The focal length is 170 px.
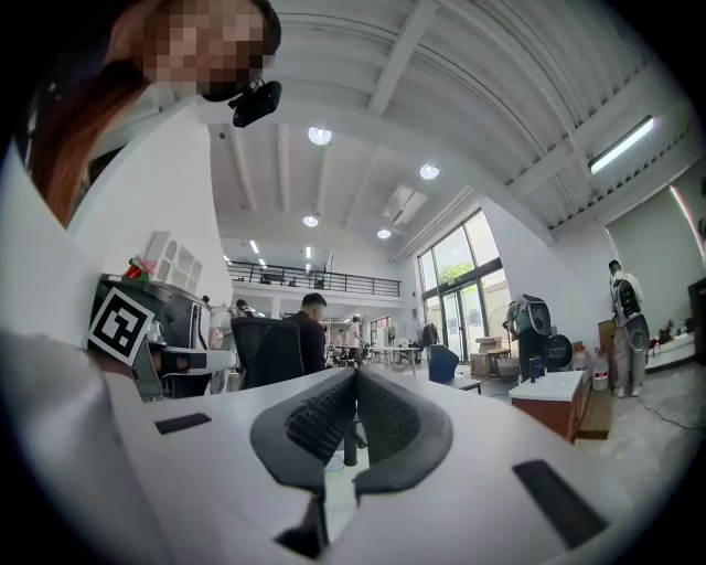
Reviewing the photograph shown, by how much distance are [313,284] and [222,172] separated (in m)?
5.579

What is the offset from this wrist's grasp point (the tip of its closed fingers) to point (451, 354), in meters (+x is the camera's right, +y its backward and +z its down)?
(1.140, -1.639, 0.782)

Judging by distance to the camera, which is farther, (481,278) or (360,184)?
(360,184)

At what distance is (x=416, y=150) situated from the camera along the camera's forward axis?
1253 millimetres

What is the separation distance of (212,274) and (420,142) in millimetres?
4026

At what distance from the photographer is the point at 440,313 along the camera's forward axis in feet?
18.363

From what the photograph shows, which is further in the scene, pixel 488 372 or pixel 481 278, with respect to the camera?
pixel 481 278

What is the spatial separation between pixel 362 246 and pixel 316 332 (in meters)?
6.950

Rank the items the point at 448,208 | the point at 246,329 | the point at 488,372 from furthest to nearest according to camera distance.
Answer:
the point at 448,208 → the point at 488,372 → the point at 246,329

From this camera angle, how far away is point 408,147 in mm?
1229

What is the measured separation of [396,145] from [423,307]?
6.085 m

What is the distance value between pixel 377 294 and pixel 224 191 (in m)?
7.677

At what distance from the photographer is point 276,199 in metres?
5.942

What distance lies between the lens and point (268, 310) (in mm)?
5930

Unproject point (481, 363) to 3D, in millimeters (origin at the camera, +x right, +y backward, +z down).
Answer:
(2893, -3121, 1829)

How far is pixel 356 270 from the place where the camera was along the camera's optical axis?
290.89 inches

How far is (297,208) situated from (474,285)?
7.193 meters

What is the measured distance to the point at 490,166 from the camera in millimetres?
1436

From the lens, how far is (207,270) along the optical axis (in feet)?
8.564

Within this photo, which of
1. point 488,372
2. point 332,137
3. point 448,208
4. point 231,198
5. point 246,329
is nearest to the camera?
point 246,329

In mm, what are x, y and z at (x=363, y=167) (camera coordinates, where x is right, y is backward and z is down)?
(234, -4827, -3857)

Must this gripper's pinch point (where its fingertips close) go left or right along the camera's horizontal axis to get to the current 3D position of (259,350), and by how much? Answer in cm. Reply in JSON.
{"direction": "left", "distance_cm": 57.5}

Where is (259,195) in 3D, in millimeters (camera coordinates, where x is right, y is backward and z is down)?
(-3858, -5683, -3550)

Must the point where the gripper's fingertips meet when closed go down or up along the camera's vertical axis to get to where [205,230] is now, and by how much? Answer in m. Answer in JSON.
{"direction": "up", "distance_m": 1.053}

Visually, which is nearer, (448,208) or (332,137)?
(332,137)

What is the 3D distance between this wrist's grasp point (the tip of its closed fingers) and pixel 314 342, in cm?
97.8

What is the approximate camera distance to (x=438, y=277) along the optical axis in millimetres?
5930
